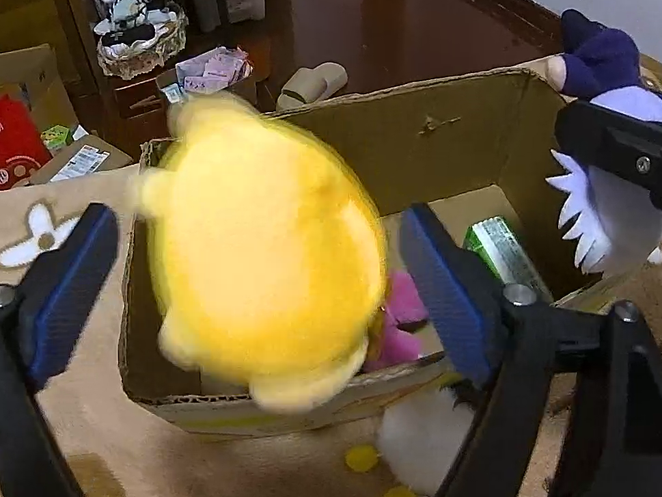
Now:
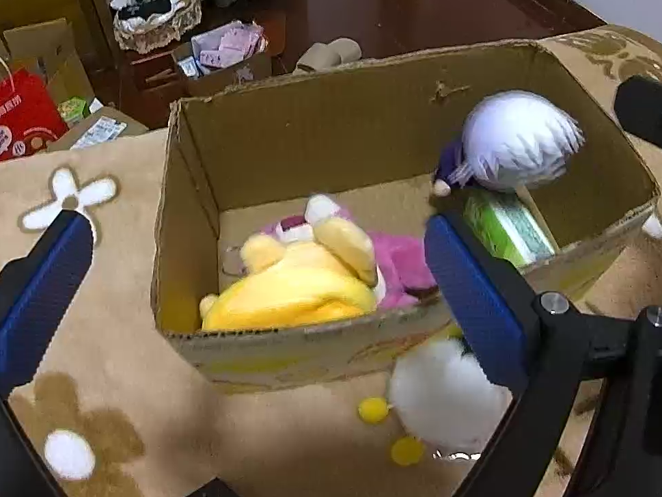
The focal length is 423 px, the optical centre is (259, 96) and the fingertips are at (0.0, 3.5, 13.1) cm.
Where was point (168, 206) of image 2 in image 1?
[136, 255]
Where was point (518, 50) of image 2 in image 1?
[510, 78]
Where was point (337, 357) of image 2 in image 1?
[322, 410]
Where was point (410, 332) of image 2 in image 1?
[399, 387]
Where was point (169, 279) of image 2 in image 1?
[138, 334]
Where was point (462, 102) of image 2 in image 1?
[451, 133]
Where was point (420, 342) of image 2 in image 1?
[410, 393]
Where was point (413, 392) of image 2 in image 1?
[403, 441]
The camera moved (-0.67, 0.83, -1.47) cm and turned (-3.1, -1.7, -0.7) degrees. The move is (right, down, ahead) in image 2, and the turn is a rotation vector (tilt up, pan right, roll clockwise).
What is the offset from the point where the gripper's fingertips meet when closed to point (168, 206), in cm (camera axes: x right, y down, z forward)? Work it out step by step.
Same point in image 1: (136, 255)
Lens distortion: too large to triangulate
Estimated depth ≈ 18.4 cm
Right of the camera ≈ -4.1 cm
Down from the camera ≈ 5.0 cm
Offset = (right, down, depth) - fingertips = (-4.1, 5.0, 18.4) - (0.0, 3.5, 13.1) = (-4.1, 1.5, 5.3) cm
Would closing now pinch that exact spot? no
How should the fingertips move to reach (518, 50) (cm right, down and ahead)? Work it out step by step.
Same point in image 1: (510, 78)
Lens distortion: too large to triangulate
Estimated depth ≈ 23.9 cm
Right of the camera ≈ 17.0 cm
Down from the camera ≈ -3.0 cm
Offset = (right, down, depth) - fingertips = (17.0, -3.0, 23.9) - (0.0, 3.5, 13.1) = (17.0, -6.5, 10.8) cm
Would closing now pinch that exact spot? no
